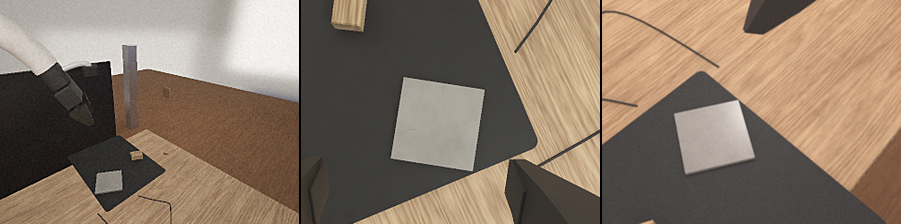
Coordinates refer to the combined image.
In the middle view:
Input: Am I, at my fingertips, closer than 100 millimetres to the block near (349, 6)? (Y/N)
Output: N
